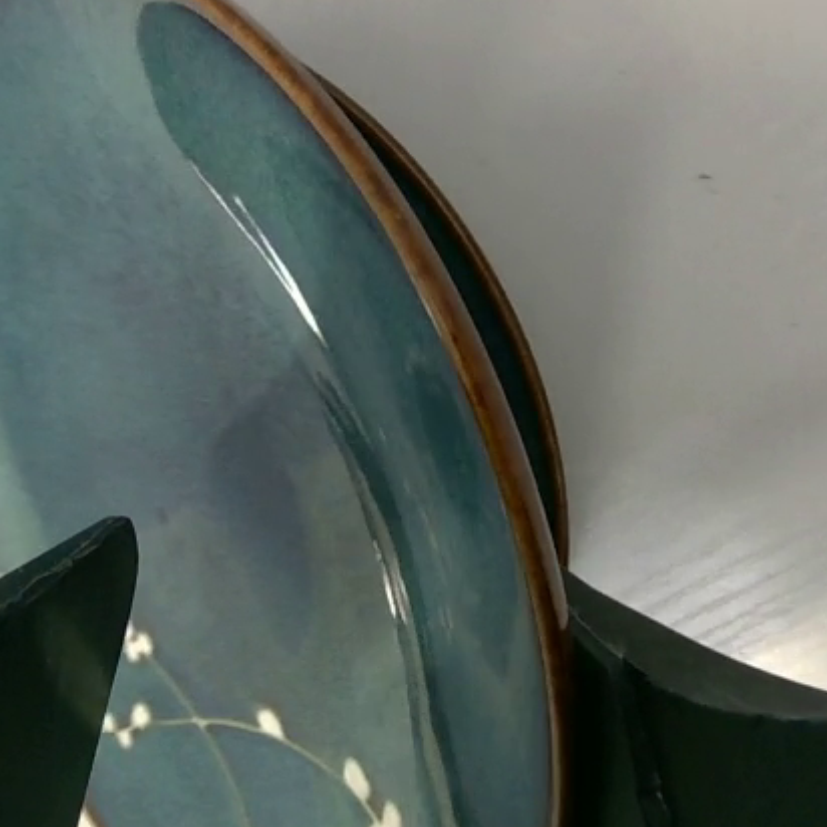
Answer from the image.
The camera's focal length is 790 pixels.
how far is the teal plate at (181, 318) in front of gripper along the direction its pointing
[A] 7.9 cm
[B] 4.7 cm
B
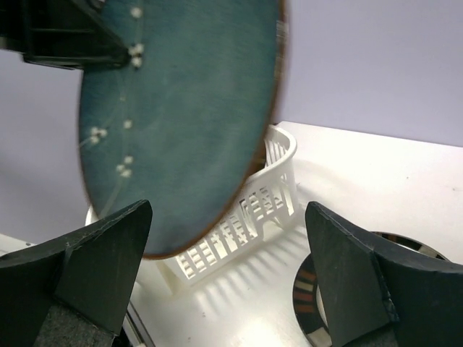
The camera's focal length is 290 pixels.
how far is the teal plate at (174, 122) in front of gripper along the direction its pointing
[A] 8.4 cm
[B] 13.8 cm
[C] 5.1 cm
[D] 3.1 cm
C
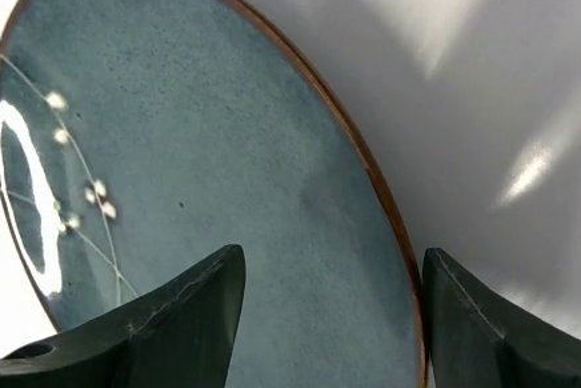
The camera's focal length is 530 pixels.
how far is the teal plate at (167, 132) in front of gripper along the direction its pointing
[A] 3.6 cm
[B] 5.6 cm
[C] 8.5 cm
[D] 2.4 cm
B
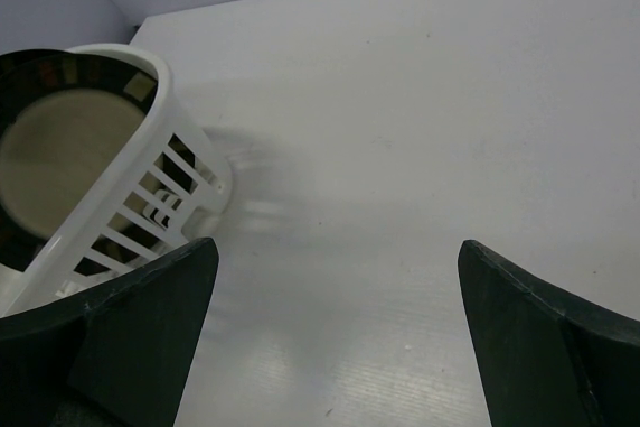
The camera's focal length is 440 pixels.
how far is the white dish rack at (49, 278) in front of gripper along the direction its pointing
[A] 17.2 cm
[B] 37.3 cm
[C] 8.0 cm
C
